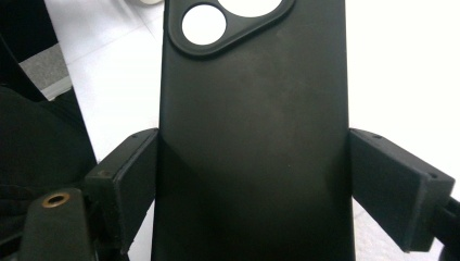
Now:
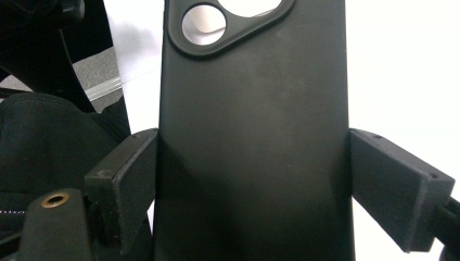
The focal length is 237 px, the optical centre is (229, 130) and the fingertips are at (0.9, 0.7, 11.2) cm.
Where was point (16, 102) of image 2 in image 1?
out of view
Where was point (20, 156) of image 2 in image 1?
out of view
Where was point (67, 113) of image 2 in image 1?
[14, 100]
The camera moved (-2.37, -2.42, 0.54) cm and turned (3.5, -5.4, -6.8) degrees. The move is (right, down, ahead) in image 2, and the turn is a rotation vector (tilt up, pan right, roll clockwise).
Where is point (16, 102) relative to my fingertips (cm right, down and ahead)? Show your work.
Match in image 1: out of view, so can't triangulate
Estimated depth ≈ 23.1 cm
Right of the camera ≈ -21.0 cm
Down from the camera ≈ -2.7 cm
Offset = (right, down, depth) - fingertips = (-21.0, -2.7, 23.1) - (0.9, 0.7, 11.2) = (-21.9, -3.4, 11.9) cm
Would the fingertips close on that exact spot? no
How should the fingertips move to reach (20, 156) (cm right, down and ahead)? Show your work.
Match in image 1: out of view, so can't triangulate
Estimated depth ≈ 19.1 cm
Right of the camera ≈ -17.1 cm
Down from the camera ≈ 2.1 cm
Offset = (right, down, depth) - fingertips = (-17.1, 2.1, 19.1) - (0.9, 0.7, 11.2) = (-18.0, 1.4, 7.9) cm
Would the fingertips close on that exact spot? no
